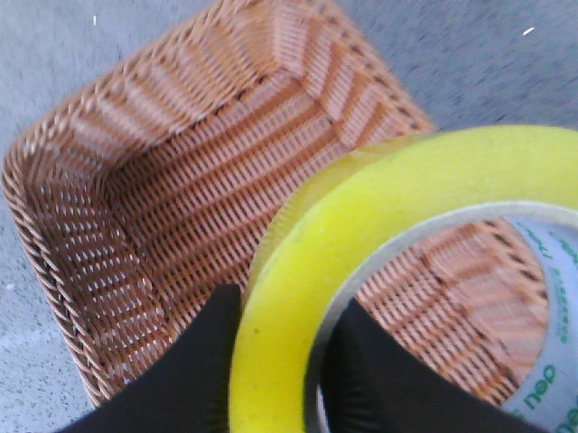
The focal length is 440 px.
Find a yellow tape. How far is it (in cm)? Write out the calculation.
Position in the image: (377, 191)
Opposite edges: (233, 365), (526, 126)
Apparent size = sqrt((526 - 233)**2 + (365 - 126)**2) = 378 px
True size ~ 7.0 cm
Depth = focal length * true size / apparent size = 440 * 7.0 / 378 = 8.1 cm
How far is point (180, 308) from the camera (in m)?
0.31
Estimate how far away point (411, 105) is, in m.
0.27
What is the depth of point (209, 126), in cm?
33.7
